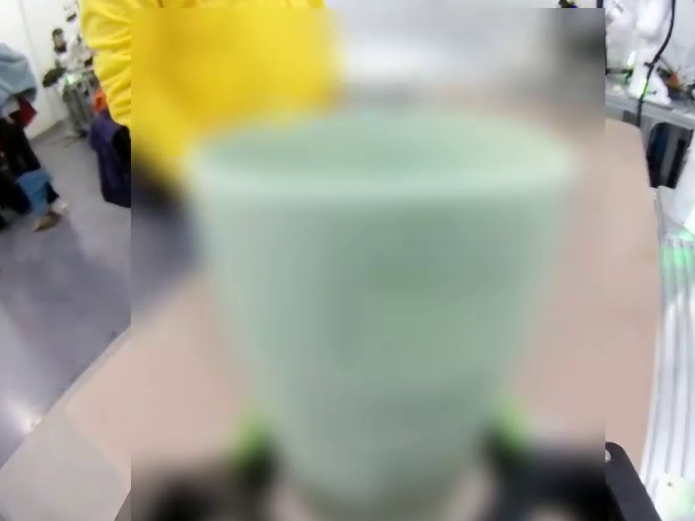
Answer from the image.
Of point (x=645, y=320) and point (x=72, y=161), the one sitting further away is point (x=72, y=161).
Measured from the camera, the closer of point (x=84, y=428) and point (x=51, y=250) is point (x=84, y=428).
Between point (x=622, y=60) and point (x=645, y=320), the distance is 2.33 meters.
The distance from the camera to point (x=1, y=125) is 2.30 meters.
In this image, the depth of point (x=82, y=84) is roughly 3.40 meters.
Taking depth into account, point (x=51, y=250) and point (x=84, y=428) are 2.49 meters apart.
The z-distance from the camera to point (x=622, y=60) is 1.90 meters.
